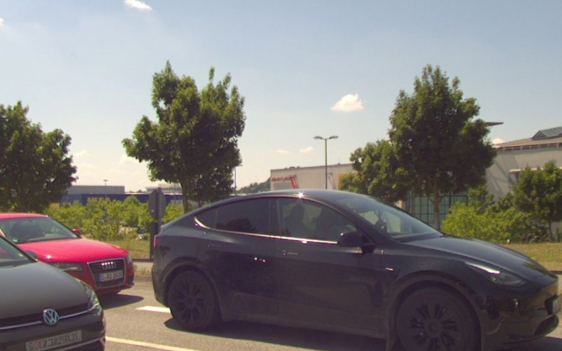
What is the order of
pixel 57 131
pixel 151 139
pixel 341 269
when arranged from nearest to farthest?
pixel 341 269, pixel 151 139, pixel 57 131

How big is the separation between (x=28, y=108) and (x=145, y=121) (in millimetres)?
14494

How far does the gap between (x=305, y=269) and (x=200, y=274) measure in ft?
4.46

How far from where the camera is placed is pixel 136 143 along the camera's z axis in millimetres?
27752

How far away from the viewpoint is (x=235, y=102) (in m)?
28.8

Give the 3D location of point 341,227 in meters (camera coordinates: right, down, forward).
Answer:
(0.71, 0.61, 7.47)

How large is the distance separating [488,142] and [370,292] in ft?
89.1

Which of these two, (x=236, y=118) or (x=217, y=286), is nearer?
(x=217, y=286)

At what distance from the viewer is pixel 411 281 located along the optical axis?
578 cm

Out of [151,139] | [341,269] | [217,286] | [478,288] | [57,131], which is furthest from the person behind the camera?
[57,131]

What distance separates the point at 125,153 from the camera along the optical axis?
27780 mm

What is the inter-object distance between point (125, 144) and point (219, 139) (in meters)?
4.43

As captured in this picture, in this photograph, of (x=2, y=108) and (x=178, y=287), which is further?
(x=2, y=108)

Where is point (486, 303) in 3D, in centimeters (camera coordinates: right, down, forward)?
(179, 109, 552)

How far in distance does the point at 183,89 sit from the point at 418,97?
11.0m

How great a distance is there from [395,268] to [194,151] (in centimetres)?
2345

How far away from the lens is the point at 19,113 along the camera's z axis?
121 ft

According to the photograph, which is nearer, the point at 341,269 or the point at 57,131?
the point at 341,269

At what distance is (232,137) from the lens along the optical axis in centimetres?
2965

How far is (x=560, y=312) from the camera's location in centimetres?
582

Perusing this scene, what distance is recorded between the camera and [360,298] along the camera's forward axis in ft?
19.3

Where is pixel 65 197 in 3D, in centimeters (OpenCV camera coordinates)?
(-1384, 137, 3905)

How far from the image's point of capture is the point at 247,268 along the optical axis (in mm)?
6658
